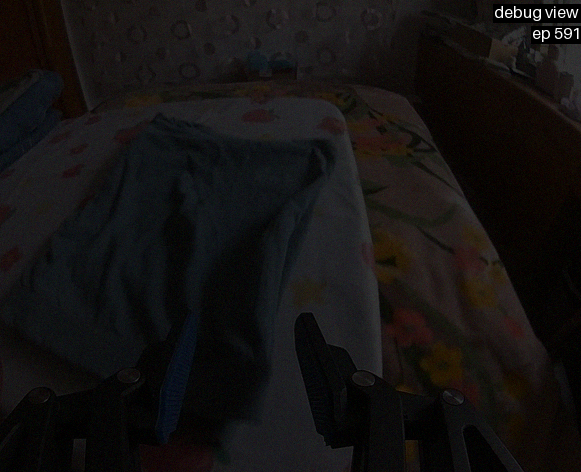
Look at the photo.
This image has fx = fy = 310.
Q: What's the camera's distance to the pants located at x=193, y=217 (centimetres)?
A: I'd say 22.5 centimeters.
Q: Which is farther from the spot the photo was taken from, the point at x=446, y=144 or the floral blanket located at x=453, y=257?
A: The point at x=446, y=144 sits farther back.
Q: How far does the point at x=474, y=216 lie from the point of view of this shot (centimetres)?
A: It's roughly 68.5 centimeters from the lens.
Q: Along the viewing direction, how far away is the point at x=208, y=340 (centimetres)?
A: Depth: 15.6 centimeters.
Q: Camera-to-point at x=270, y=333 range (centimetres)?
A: 15.1 centimeters, roughly.
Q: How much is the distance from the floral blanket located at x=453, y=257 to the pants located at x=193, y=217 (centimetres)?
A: Around 53.1 centimeters, point to point.
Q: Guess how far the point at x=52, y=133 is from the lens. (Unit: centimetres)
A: 41.4 centimeters, roughly.
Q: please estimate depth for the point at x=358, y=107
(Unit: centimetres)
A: It's about 114.9 centimeters away.
